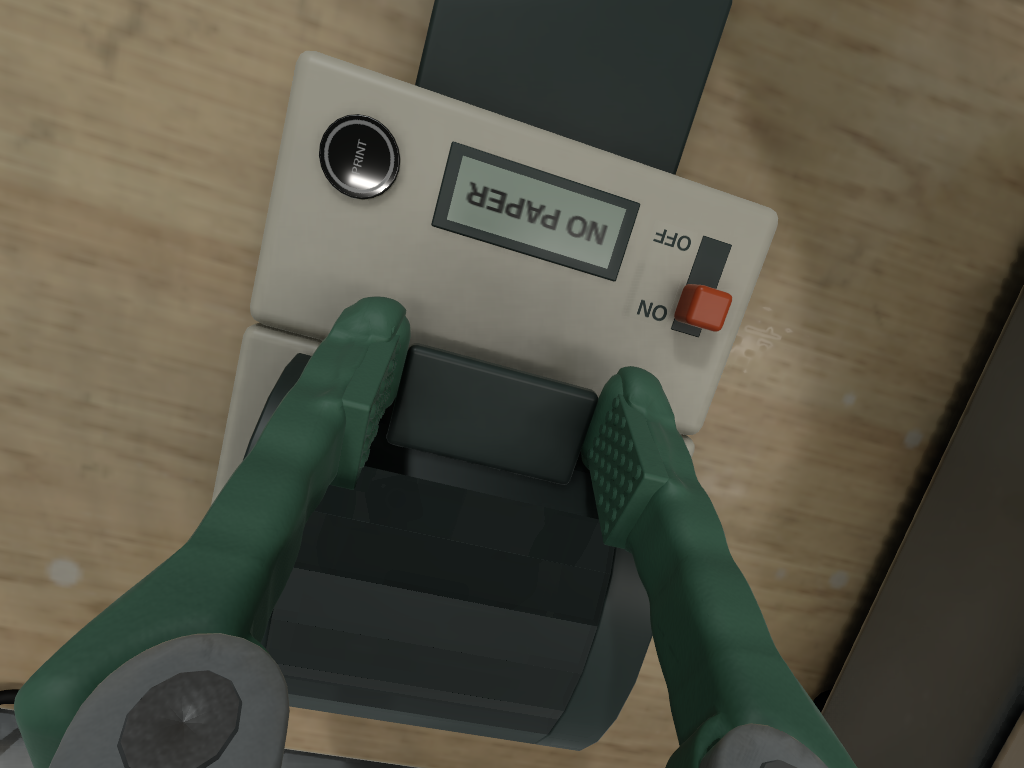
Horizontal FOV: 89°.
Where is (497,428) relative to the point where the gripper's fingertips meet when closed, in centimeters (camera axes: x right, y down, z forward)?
(-0.1, 1.1, -0.2)

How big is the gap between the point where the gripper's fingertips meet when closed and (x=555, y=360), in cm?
3.4

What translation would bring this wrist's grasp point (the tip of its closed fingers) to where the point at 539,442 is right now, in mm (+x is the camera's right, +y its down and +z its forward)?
(10, 15, 0)

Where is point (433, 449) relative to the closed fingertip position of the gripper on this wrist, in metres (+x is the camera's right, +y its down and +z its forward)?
(-0.017, 0.016, -0.002)

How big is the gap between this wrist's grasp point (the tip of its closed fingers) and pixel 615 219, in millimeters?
63

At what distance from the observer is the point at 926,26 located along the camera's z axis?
22.4 centimetres

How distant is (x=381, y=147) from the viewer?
14.4 cm

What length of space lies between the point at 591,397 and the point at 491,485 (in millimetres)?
34

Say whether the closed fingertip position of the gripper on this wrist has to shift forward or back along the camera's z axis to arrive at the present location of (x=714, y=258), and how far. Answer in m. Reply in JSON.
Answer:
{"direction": "forward", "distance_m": 0.026}

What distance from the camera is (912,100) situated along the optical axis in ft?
0.755

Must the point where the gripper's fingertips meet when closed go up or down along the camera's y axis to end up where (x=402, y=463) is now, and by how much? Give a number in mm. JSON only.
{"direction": "down", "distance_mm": 20}

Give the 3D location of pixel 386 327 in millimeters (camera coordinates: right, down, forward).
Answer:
(-28, -13, 116)

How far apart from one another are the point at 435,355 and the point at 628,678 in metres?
0.100

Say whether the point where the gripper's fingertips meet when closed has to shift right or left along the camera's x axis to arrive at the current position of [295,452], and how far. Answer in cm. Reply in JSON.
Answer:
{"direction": "left", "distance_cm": 3.2}

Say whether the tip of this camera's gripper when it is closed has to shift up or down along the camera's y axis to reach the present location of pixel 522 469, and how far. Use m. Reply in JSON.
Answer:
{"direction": "down", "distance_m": 0.022}

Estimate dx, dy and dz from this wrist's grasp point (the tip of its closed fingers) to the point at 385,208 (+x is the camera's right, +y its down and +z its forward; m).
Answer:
(-0.033, -0.051, 0.014)

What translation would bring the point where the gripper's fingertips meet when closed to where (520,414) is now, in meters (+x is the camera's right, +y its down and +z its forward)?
(0.005, 0.007, -0.003)

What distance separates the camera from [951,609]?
233 millimetres

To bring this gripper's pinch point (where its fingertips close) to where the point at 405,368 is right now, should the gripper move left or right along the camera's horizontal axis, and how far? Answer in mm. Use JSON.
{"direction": "left", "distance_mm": 23}

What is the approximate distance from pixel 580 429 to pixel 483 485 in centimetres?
2.9
